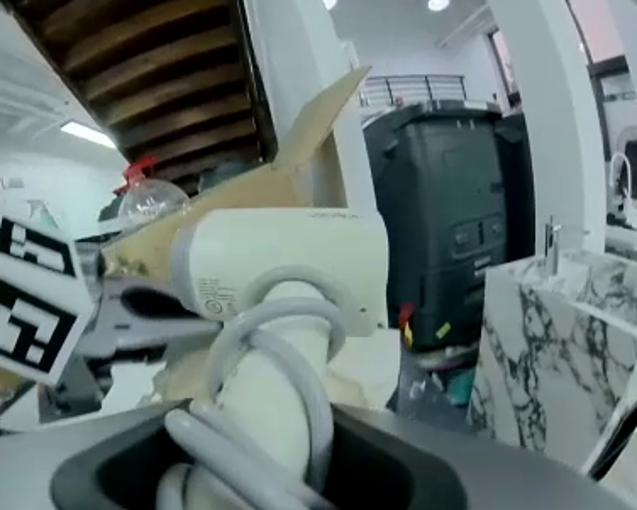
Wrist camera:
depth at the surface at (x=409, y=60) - 235.2 in.
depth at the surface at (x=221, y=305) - 4.6 in.
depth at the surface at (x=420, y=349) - 41.7 in.
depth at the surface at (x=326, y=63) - 28.6 in.
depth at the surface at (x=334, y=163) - 32.8 in.
